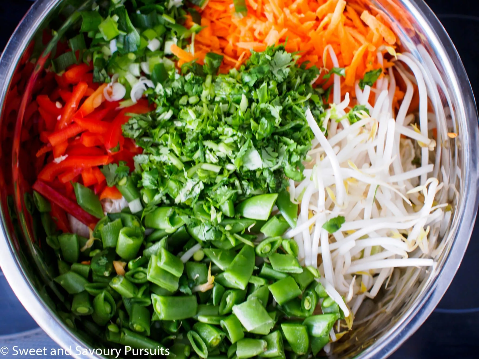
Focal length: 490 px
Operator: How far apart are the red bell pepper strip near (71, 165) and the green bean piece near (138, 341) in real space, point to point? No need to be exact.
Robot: I'd say 10 cm.
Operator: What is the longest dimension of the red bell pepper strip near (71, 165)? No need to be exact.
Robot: It's 4 cm long.
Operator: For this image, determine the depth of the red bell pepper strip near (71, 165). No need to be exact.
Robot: It's 27 cm away.
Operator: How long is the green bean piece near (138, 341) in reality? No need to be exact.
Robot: I'd say 2 cm.
